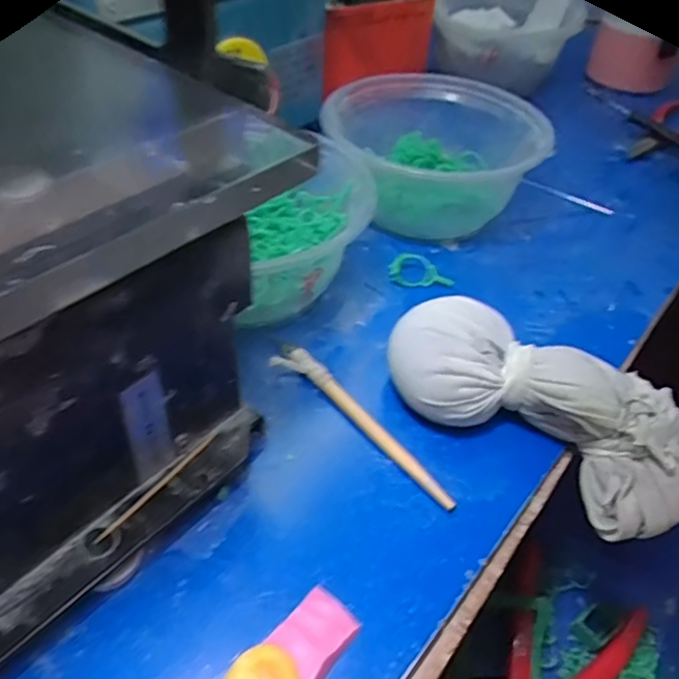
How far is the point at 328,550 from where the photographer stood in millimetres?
229

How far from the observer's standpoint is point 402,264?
1.156ft

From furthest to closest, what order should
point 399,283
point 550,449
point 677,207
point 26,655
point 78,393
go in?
point 677,207 > point 399,283 > point 550,449 > point 26,655 > point 78,393

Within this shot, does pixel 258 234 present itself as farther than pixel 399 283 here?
No

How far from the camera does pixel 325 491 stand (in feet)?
0.808

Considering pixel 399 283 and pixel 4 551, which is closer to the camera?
pixel 4 551

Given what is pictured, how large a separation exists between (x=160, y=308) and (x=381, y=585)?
127mm

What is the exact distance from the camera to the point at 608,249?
372 millimetres

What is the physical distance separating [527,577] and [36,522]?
0.867 ft

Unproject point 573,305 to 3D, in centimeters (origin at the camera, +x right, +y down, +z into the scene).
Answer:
(13.1, -1.9, 33.8)

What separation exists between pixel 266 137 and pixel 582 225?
1.031 feet

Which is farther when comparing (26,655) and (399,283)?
(399,283)

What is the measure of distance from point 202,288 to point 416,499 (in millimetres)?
124

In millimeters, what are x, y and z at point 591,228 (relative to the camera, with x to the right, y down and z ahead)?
(167, -74, 399)

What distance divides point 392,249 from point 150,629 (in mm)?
242

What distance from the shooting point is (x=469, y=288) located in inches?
13.57

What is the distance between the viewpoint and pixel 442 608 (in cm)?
21.6

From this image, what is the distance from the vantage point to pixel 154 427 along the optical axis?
214mm

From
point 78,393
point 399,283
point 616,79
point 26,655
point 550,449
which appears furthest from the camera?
point 616,79

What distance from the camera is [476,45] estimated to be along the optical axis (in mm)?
497

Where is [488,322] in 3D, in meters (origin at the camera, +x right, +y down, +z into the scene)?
(0.067, -0.008, 0.273)

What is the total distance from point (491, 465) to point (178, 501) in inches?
5.16

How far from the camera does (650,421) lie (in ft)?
0.798
